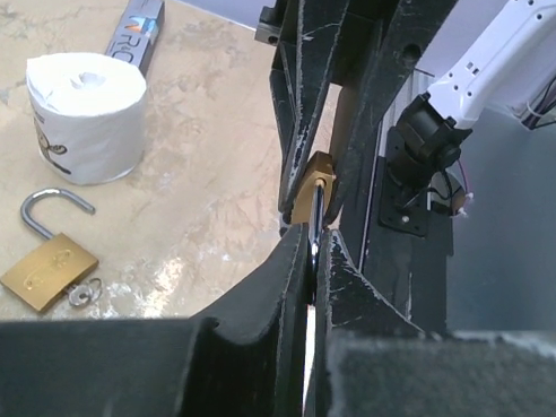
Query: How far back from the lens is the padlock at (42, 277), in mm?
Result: 413 mm or so.
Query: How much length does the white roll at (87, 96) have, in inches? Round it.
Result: My estimate is 6 in.
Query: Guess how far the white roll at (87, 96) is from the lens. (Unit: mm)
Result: The white roll at (87, 96) sits about 440 mm away.
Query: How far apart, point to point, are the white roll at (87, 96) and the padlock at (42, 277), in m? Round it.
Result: Looks like 0.18 m.
